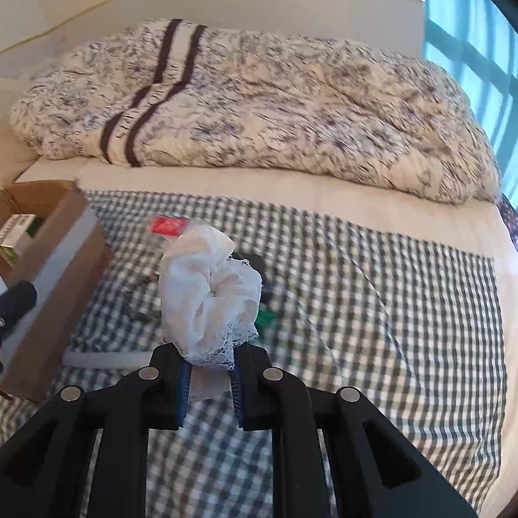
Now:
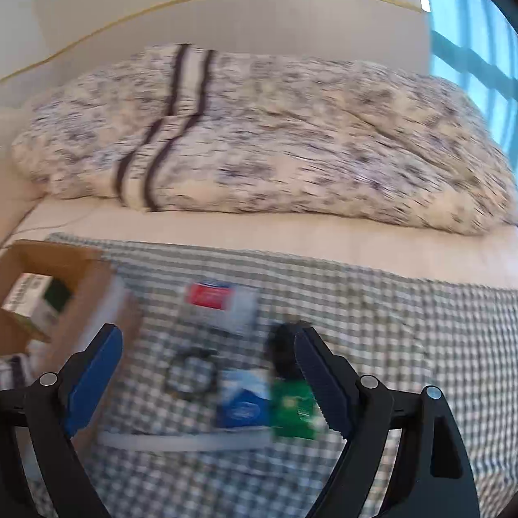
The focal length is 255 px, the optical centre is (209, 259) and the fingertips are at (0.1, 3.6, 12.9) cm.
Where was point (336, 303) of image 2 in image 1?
[290, 243]
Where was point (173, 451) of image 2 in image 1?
[125, 368]
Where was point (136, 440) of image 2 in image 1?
[94, 357]
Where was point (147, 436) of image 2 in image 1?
[102, 353]
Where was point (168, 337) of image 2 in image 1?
[133, 267]
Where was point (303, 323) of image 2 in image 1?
[256, 256]
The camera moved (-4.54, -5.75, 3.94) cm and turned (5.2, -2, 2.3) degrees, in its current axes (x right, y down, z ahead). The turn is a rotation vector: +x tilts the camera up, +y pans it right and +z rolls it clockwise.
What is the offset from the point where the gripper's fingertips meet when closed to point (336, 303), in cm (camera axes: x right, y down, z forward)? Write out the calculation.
In image 1: (290, 243)
Lens distortion: too large to triangulate
Depth by eye ≈ 32.4 cm
Right of the camera ≈ 17.9 cm
Down from the camera ≈ 6.3 cm
From the fingertips = (right, down, depth) − fingertips = (17.9, 6.3, 32.4) − (0.1, 3.6, 12.9) = (17.8, 2.7, 19.5) cm
Would closing now pinch that exact spot? no
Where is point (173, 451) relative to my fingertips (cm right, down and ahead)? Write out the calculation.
In image 1: (125, 368)
Lens distortion: too large to triangulate
Depth by eye ≈ 22.8 cm
Right of the camera ≈ -4.2 cm
Down from the camera ≈ 21.9 cm
From the fingertips = (right, down, depth) − fingertips = (-4.2, 21.9, 22.8) − (0.1, 3.6, 12.9) = (-4.3, 18.3, 9.9) cm
Would closing now pinch that exact spot? no
